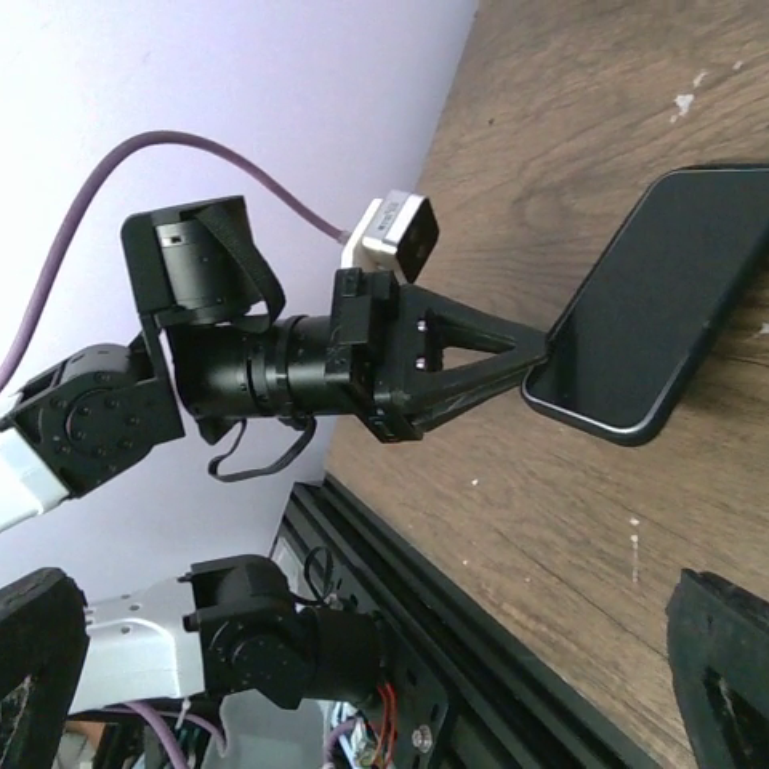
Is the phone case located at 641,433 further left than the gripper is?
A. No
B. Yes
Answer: A.
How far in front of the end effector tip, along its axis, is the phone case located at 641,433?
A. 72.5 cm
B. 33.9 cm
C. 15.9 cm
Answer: C.
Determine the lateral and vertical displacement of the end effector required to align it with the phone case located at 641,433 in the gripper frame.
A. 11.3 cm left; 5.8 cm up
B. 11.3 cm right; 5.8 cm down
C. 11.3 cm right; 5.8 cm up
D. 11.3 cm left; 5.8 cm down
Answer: B.
